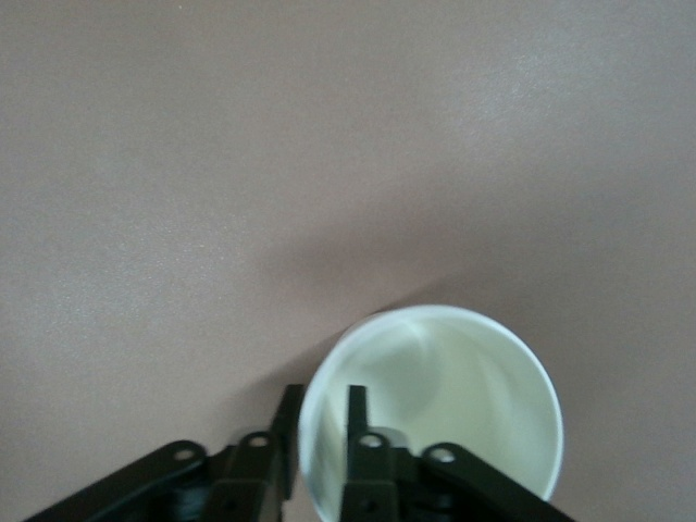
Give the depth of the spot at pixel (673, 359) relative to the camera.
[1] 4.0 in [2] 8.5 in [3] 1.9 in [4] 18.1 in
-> [2]
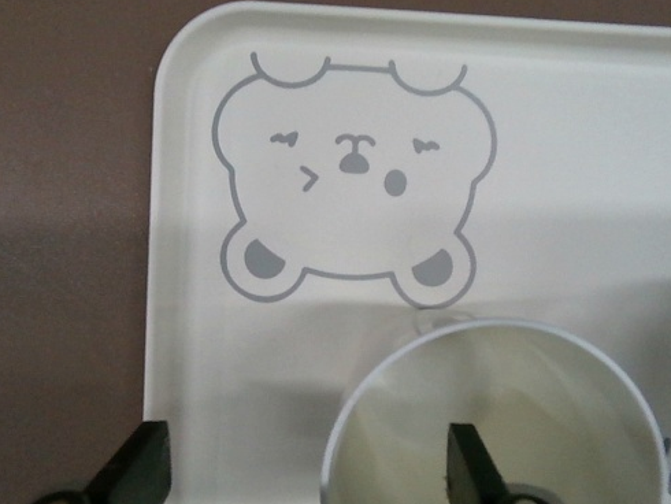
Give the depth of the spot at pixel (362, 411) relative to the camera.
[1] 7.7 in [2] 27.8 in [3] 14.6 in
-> [1]
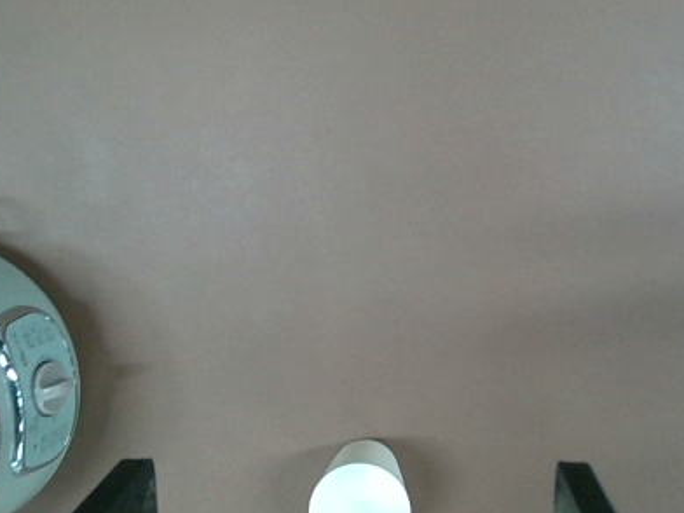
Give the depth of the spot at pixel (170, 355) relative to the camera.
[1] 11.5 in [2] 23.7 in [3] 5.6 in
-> [2]
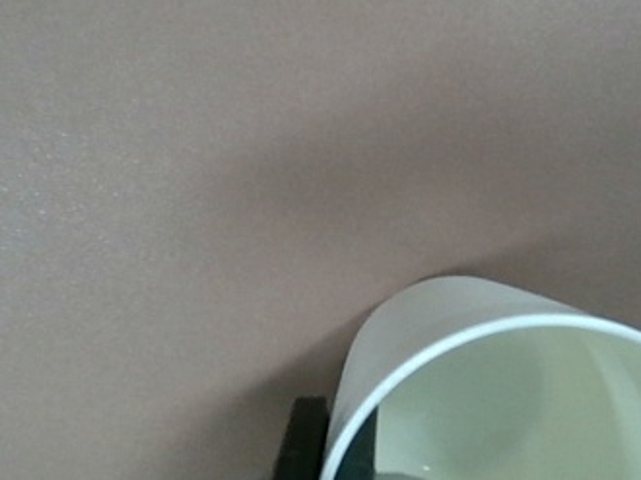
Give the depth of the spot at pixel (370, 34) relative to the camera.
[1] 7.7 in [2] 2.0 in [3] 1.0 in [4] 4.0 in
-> [1]
